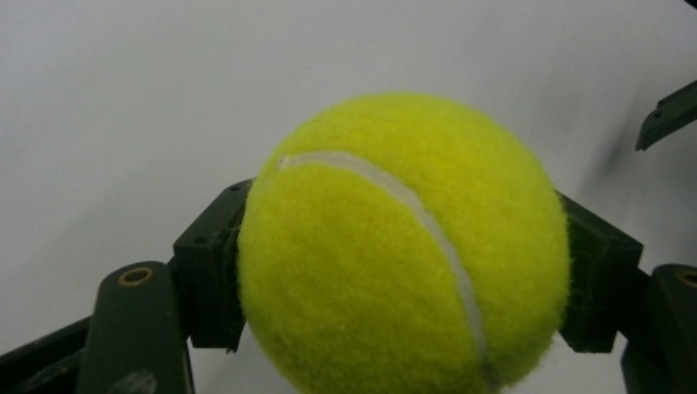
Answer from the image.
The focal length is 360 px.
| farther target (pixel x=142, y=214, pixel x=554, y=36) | Pixel x=554, y=36 |
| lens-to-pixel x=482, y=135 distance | 2 inches |
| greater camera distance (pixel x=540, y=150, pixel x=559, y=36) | Pixel x=559, y=36 |
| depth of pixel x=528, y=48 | 9 inches |
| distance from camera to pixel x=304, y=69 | 8 inches |
